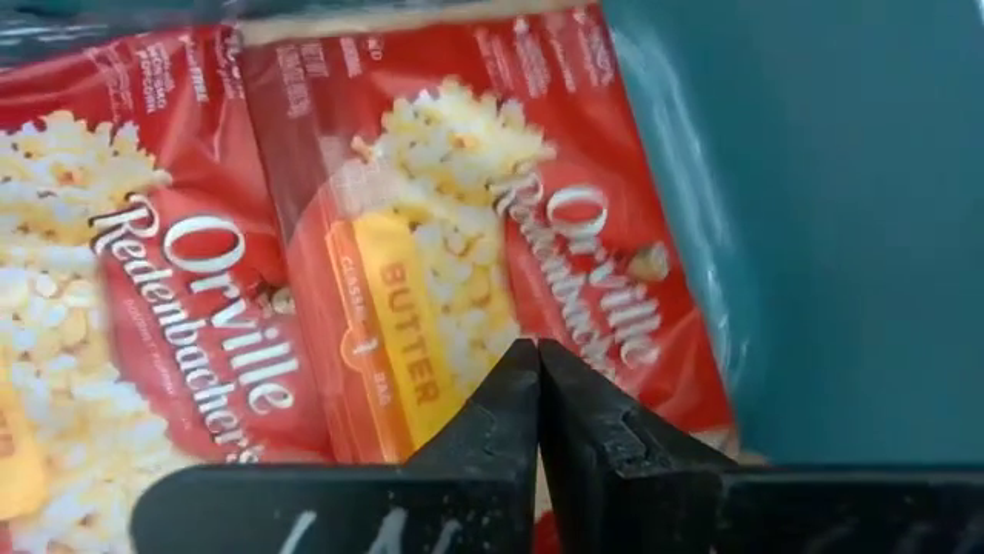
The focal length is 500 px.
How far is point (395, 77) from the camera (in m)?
0.131
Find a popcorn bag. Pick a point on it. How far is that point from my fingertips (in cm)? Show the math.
Where the fingertips would meet: at (542, 369), depth ≈ 11.0 cm
Popcorn bag: at (477, 231), depth ≈ 13.1 cm
Forward = object depth - fingertip depth = 13.1 - 11.0 = 2.1 cm
Right of the fingertips ≈ -1.5 cm
Down from the fingertips ≈ -3.2 cm
Total distance = √(forward² + right² + down²) = √(2.1² + (-1.5)² + (-3.2)²) = 4.1 cm
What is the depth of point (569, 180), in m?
0.135
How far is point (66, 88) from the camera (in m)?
0.118
